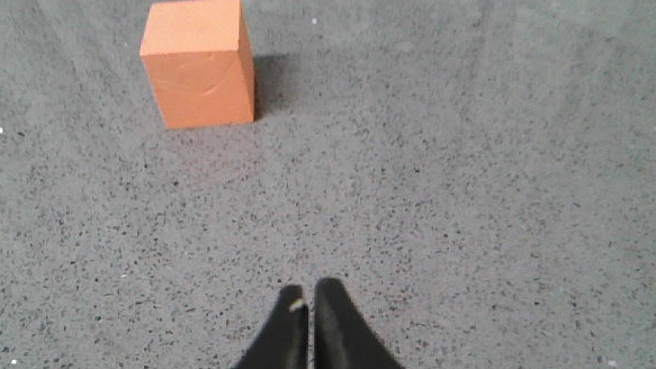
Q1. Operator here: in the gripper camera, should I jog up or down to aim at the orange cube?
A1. Up.

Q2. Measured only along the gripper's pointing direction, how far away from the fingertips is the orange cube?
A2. Around 241 millimetres.

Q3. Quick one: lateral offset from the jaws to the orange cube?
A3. Left by 73 millimetres.

